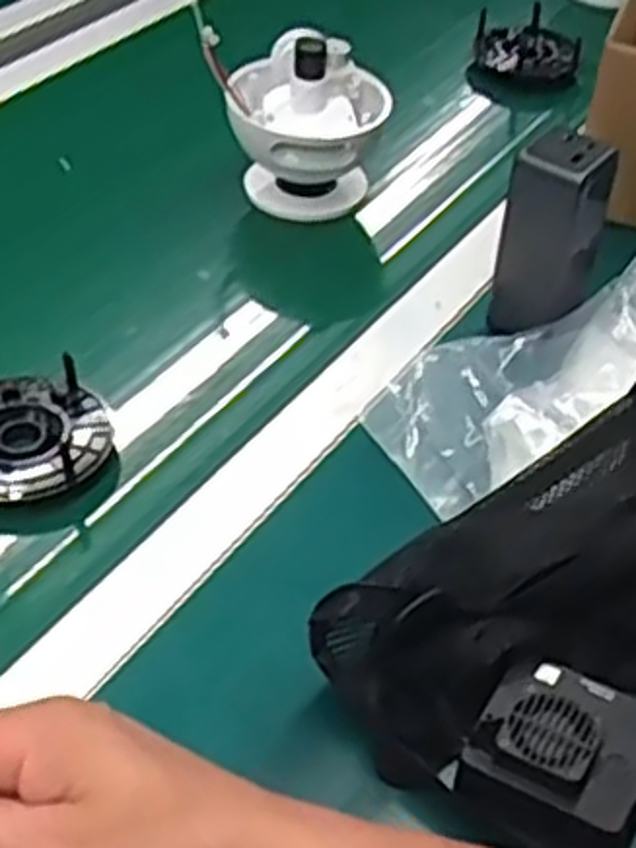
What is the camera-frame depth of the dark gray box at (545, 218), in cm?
70.9
